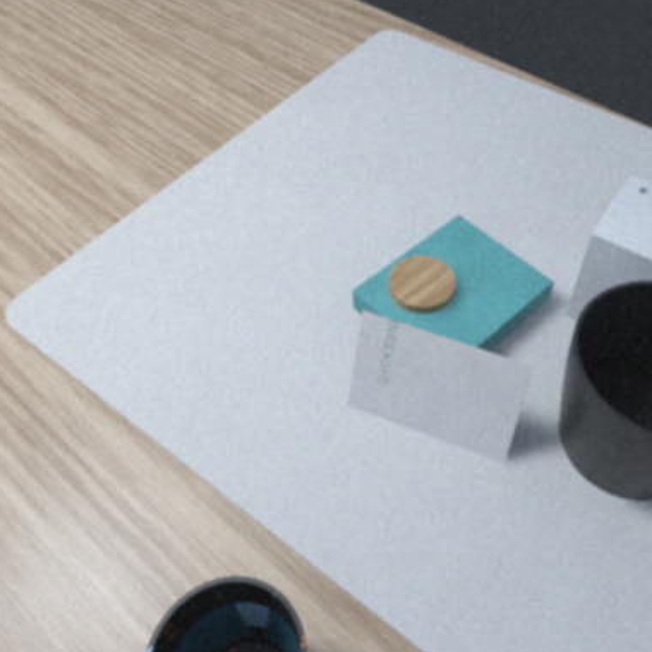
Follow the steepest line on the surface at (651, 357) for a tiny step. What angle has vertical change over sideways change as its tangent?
82°
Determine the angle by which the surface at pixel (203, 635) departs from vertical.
11°
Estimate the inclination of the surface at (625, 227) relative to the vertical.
90°
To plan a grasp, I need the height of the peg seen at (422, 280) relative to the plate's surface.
0.7 centimetres
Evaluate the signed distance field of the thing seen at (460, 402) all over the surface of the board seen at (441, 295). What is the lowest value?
0.4 centimetres
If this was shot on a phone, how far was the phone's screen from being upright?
54°
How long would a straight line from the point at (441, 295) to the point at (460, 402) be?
6.4 centimetres
